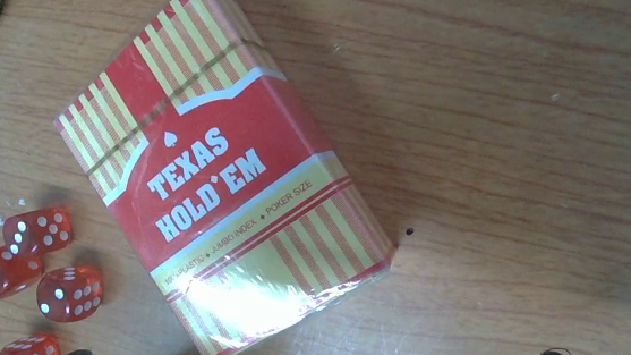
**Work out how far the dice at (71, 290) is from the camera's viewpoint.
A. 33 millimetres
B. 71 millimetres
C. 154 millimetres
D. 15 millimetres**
C. 154 millimetres

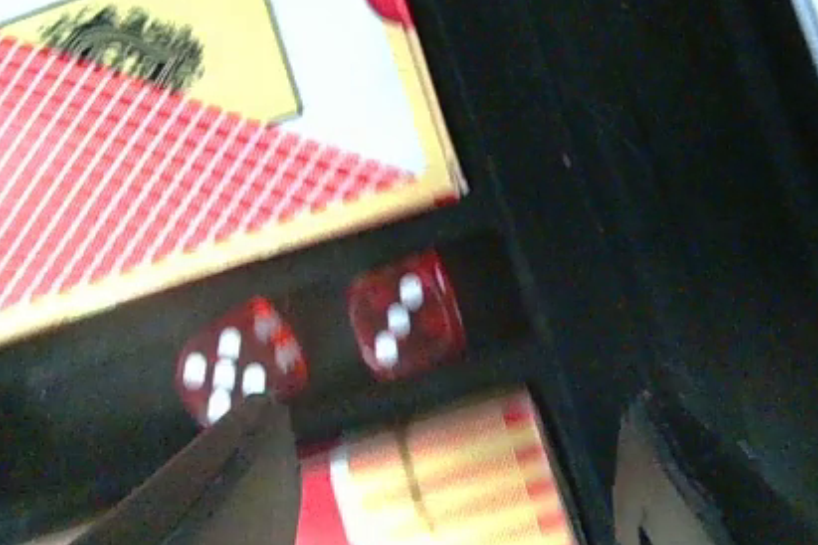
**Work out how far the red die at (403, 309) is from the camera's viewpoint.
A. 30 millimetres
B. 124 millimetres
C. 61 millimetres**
B. 124 millimetres

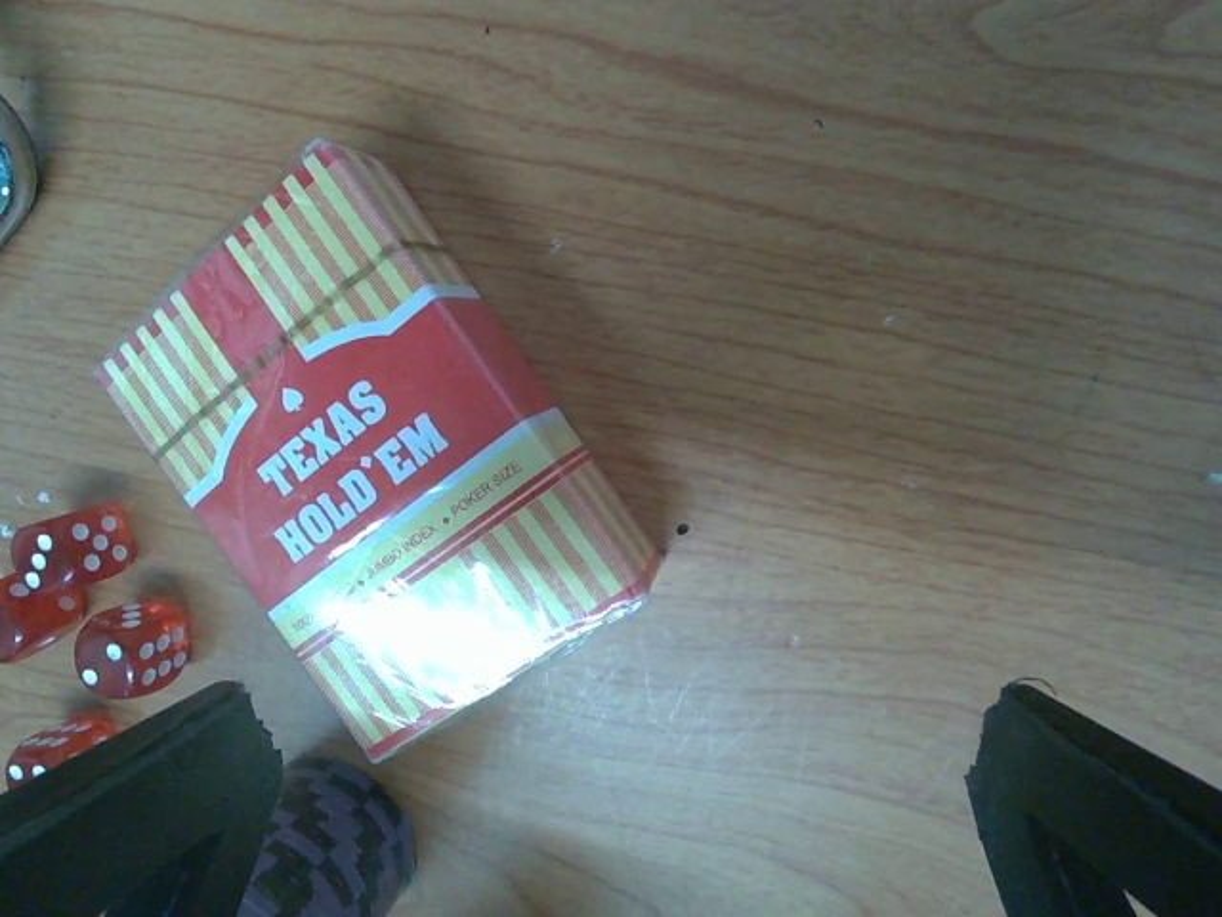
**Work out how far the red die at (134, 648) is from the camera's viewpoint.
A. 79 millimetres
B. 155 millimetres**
B. 155 millimetres

